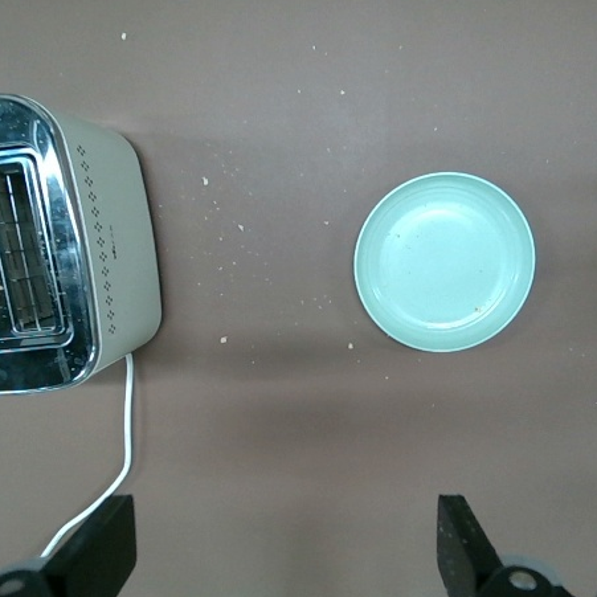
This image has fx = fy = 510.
Query: If this photo were mirrored left to right, would the toaster end up on the left half?
(1) no (2) yes
Result: 1
Query: If only the right half of the picture were kept, would the toaster be cropped out?
(1) yes (2) no
Result: 1
